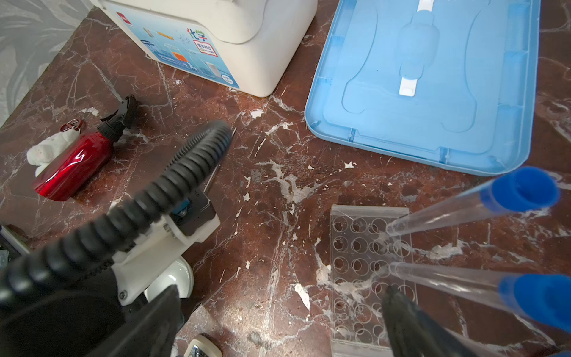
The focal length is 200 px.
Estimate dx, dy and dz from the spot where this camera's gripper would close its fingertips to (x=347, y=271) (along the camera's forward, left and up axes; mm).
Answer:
(132, -79, -46)

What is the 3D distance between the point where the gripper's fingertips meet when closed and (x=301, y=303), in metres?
0.16

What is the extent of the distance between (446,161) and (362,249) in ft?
0.45

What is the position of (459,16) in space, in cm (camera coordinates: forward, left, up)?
(28.3, -25.6, 21.5)

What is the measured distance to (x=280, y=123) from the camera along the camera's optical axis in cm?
30.0

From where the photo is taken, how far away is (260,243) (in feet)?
0.84

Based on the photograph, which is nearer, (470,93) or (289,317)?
(289,317)

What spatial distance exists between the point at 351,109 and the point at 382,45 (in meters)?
0.11

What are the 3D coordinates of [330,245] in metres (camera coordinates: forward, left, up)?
(0.236, -0.062, -0.072)

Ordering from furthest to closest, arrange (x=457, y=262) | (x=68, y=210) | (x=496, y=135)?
1. (x=68, y=210)
2. (x=496, y=135)
3. (x=457, y=262)

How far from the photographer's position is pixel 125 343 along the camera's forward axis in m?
0.06

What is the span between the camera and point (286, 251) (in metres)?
0.25

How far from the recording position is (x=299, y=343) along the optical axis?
0.716 feet

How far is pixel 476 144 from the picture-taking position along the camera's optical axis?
0.23m

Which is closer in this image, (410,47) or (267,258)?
(267,258)

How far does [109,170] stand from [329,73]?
15.30 inches

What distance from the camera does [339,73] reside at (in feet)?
0.97

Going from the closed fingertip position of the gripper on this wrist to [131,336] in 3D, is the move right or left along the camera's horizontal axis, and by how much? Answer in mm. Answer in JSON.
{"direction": "left", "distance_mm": 47}

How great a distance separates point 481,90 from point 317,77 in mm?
204

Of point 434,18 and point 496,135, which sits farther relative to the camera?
point 434,18

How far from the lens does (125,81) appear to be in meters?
0.40

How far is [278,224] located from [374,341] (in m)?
0.15

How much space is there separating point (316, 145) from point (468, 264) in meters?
0.20

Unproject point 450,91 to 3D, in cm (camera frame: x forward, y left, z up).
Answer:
(25.7, -22.0, 10.5)

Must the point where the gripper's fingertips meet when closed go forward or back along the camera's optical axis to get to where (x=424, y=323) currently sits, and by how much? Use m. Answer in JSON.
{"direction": "back", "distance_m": 0.026}

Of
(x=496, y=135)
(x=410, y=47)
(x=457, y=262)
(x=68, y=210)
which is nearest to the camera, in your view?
(x=457, y=262)

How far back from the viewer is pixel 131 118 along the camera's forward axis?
331 mm
